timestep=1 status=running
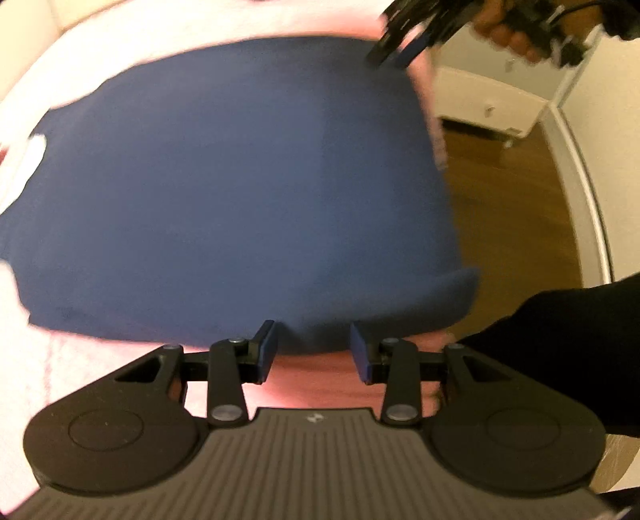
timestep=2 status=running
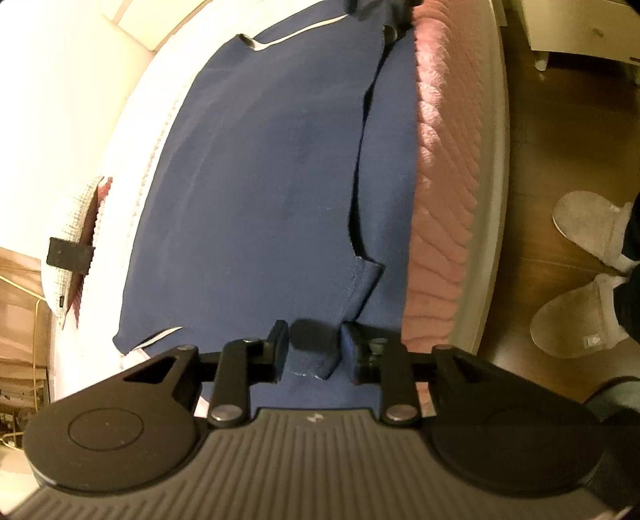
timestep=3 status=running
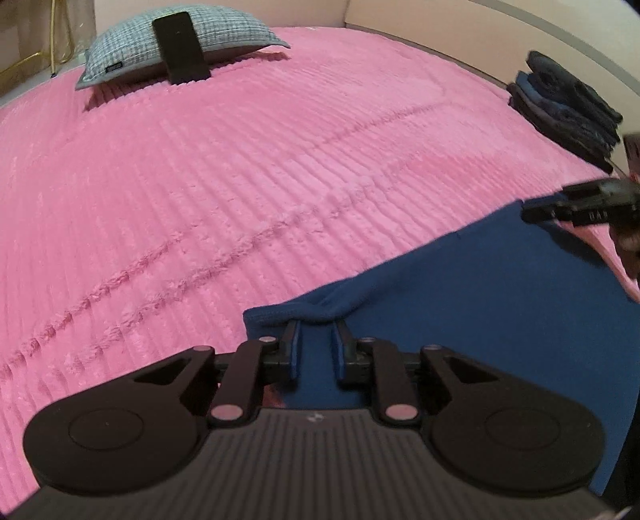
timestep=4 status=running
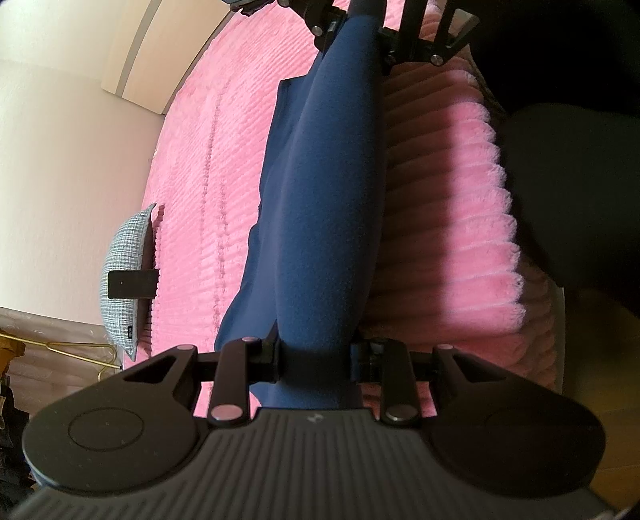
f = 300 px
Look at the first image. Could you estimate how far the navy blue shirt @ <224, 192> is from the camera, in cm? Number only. 23.3
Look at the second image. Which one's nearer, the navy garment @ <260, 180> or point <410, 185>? point <410, 185>
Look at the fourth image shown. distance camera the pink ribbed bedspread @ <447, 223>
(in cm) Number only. 17.3
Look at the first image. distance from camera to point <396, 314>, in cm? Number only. 16.5
